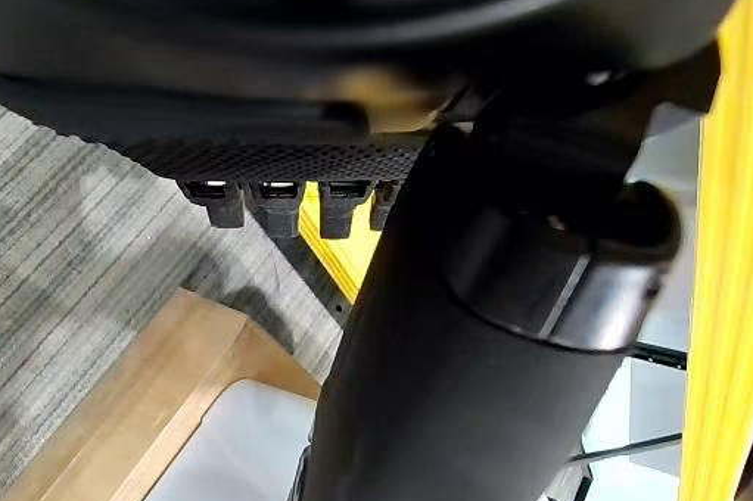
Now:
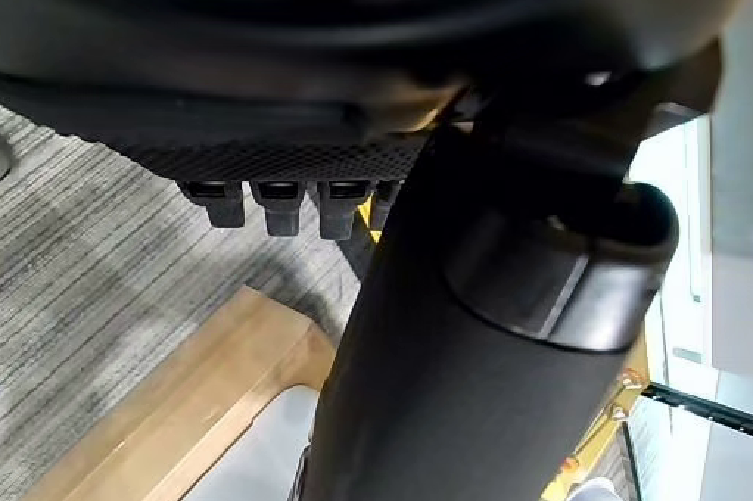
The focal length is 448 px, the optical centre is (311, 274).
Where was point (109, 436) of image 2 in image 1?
[60, 455]
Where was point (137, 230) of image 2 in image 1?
[59, 246]
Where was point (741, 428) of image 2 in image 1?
[647, 355]
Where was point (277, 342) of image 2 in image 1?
[217, 339]
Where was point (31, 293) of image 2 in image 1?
out of view
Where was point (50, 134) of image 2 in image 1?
out of view
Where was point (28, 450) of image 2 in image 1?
out of view
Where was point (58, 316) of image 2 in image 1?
out of view
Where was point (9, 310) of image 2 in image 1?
out of view
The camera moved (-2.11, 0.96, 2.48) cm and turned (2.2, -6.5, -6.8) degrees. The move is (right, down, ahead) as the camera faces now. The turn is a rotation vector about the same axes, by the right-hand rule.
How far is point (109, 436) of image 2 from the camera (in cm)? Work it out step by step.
Match in image 1: (60, 455)
Lens distortion: small
Without the rotation = (60, 455) rotated by (-2.2, 6.5, 6.8) degrees = (101, 437)
Parallax in x = 101 - 109 = -8 px, too small to triangulate
Estimated depth: about 52.0 cm
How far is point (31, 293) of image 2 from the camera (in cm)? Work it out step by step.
Match in image 1: out of view, so can't triangulate
Estimated depth: about 50.1 cm
